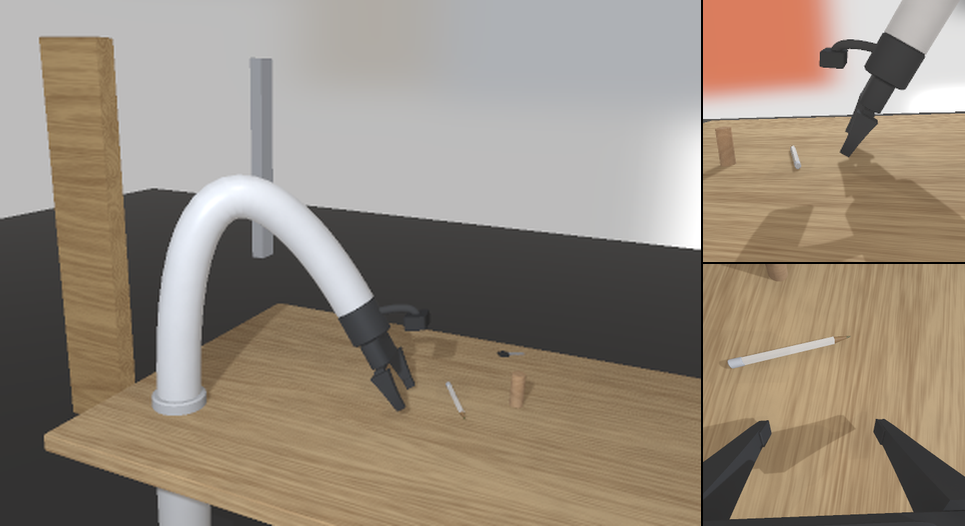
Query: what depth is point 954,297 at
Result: Close to 19.9 cm.
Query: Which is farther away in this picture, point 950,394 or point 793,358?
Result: I think point 950,394.
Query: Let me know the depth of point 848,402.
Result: Maybe 14.3 cm.
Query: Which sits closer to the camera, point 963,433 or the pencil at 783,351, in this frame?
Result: The pencil at 783,351 is the nearer one.
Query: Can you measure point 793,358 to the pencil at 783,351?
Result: About 1.3 cm, straight-line.
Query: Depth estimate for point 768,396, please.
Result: 12.8 cm from the camera.
